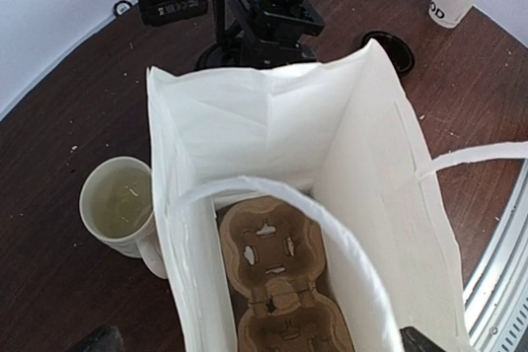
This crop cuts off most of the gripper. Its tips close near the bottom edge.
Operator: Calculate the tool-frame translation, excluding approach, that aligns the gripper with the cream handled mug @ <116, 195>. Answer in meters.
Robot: left by 0.161; down by 0.081
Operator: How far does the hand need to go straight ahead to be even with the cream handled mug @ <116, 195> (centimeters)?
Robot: 25.6
